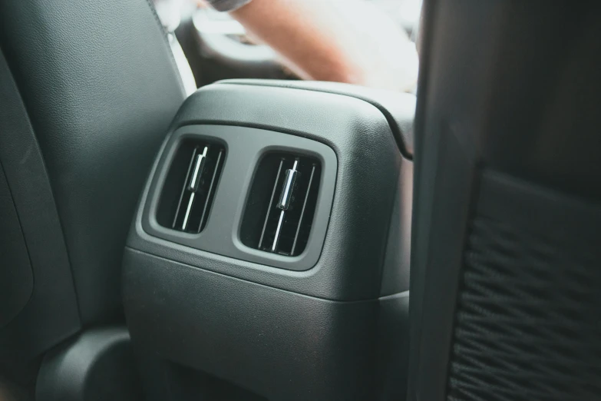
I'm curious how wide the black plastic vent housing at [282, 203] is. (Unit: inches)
2.1

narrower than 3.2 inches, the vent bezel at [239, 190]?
no

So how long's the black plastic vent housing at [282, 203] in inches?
3.1

